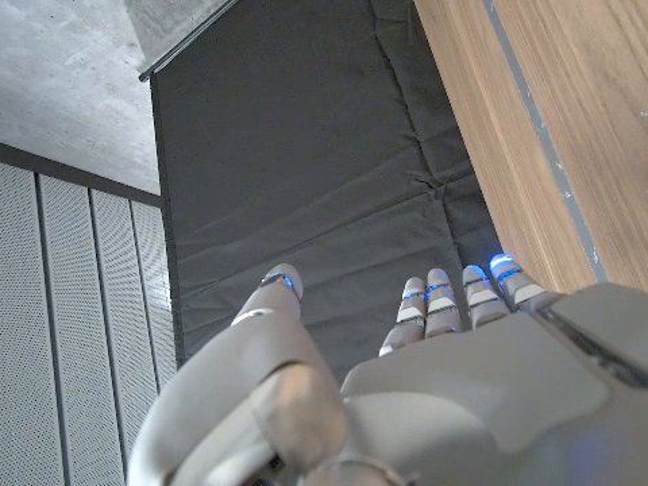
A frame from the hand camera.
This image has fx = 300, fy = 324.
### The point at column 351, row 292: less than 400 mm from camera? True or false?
False

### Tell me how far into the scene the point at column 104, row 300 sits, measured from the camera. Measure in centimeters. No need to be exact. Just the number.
148

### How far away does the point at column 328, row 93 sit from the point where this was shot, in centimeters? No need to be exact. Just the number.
77

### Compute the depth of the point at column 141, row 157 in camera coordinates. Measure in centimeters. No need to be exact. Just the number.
160

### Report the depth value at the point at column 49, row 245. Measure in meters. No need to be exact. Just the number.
1.38

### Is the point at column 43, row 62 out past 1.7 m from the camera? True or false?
False

